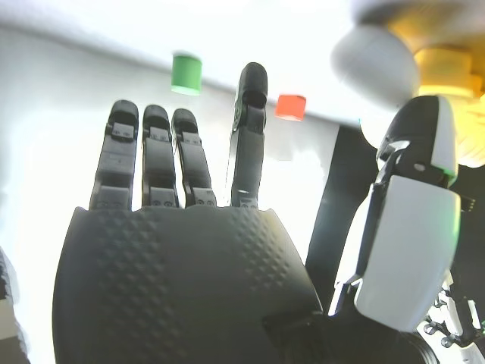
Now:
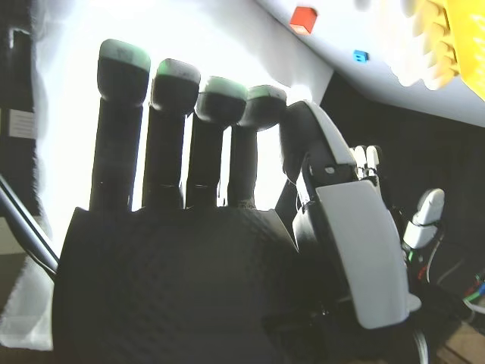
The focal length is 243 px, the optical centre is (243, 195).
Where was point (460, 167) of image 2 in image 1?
out of view
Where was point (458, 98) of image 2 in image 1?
out of view
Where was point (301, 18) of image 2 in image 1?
[288, 107]
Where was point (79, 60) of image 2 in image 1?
[43, 226]
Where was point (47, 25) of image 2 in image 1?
[0, 204]
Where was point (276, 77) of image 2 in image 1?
[275, 158]
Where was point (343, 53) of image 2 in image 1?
[347, 117]
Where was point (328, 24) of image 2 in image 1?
[321, 103]
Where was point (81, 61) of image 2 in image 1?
[45, 227]
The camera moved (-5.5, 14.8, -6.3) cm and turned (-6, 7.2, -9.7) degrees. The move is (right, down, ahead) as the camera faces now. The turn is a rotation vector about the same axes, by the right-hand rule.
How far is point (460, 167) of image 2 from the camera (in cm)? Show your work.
Same point in image 1: out of view, so can't triangulate
Estimated depth ~ 58.7 cm
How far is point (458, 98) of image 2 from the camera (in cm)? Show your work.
Same point in image 1: out of view, so can't triangulate
Estimated depth ~ 47.2 cm
